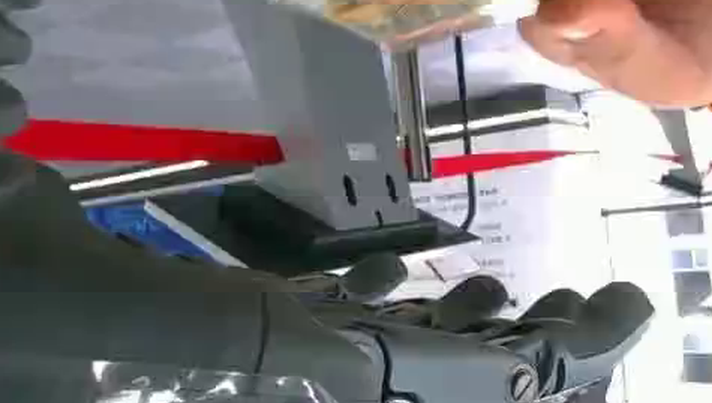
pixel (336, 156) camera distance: 1.045 meters
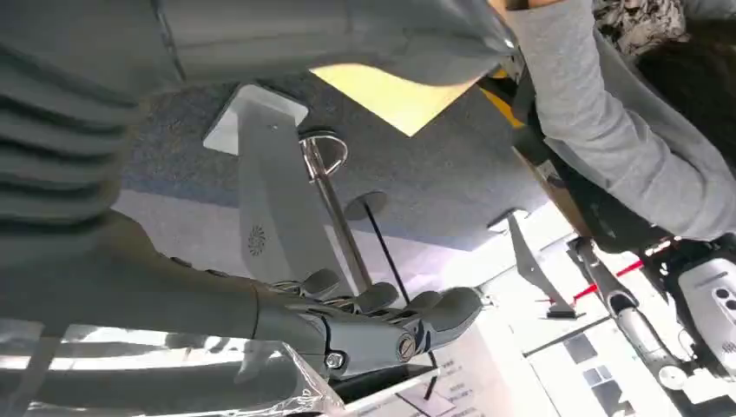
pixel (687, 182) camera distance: 0.554 meters
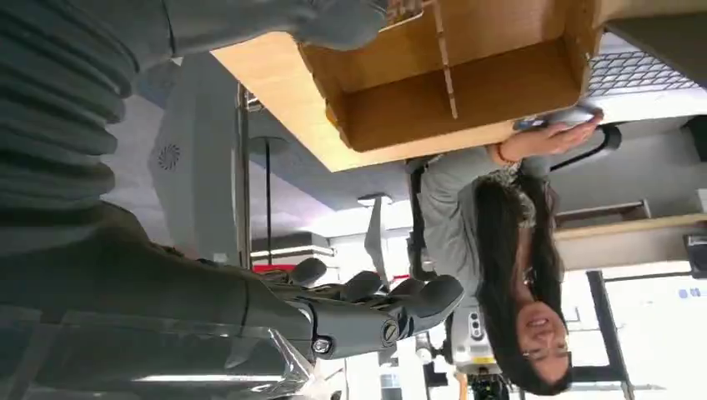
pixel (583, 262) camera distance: 2.629 meters
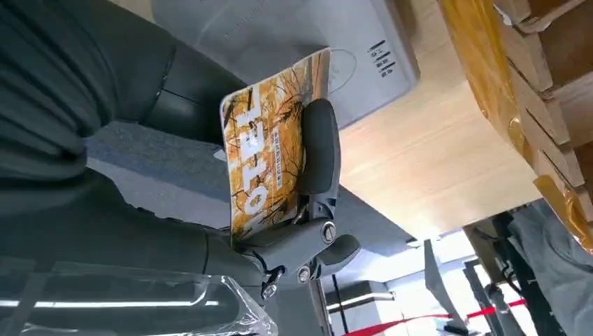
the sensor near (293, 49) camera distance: 0.148 meters
